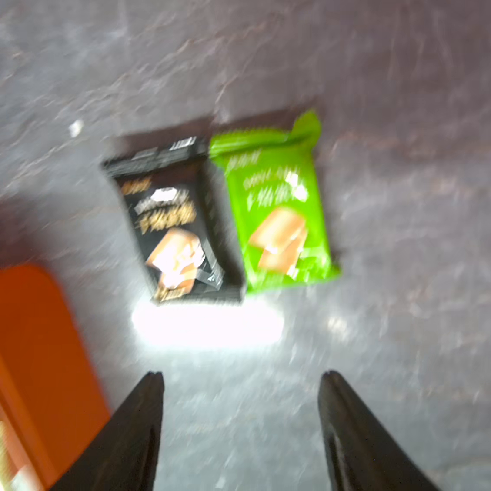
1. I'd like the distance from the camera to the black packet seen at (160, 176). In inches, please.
5.7 inches.
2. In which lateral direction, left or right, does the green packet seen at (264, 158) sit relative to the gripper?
Right.
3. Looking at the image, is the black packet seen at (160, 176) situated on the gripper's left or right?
Left.
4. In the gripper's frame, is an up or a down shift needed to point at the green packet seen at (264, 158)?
Up.
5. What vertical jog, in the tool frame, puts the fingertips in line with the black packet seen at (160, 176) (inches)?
Up: 1.7 inches.
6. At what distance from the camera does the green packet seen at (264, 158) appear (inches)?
5.4 inches.
